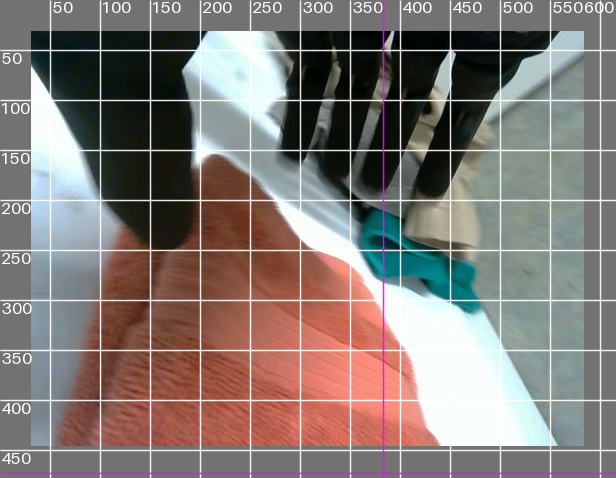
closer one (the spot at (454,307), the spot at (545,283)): The spot at (454,307)
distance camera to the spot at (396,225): 35.8 cm
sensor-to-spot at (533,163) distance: 68.9 cm
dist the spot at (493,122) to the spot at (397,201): 60.8 cm
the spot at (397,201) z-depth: 35.4 cm
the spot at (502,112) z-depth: 78.5 cm
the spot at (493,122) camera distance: 79.5 cm
